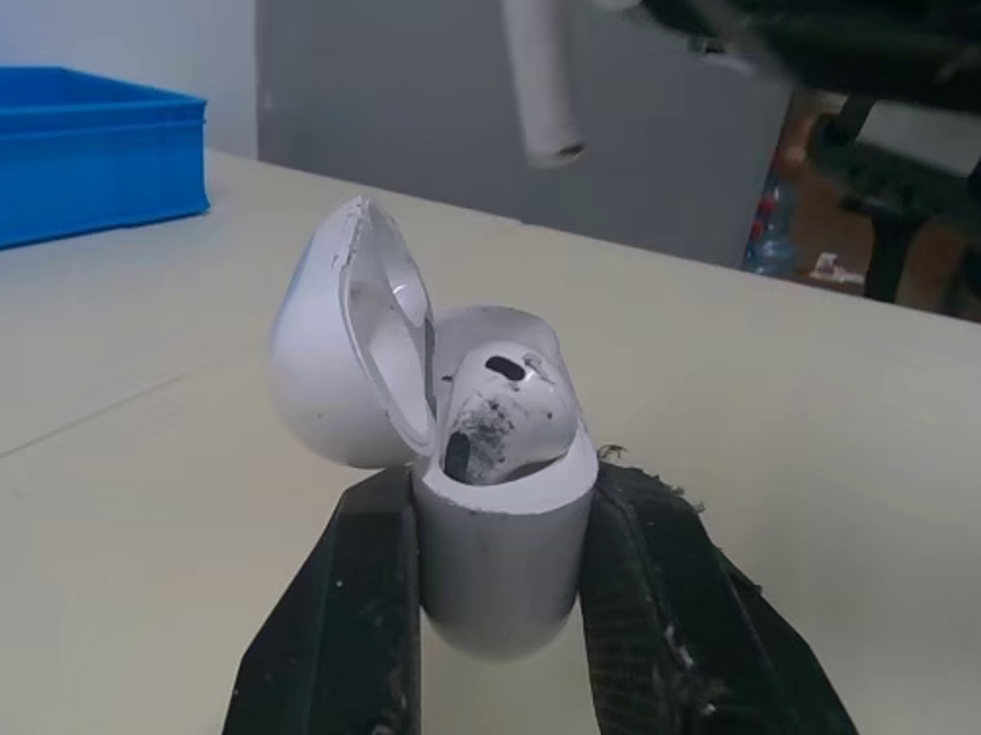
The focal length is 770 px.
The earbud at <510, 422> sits 7.8 centimetres from the camera.
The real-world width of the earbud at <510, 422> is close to 1.4 centimetres.
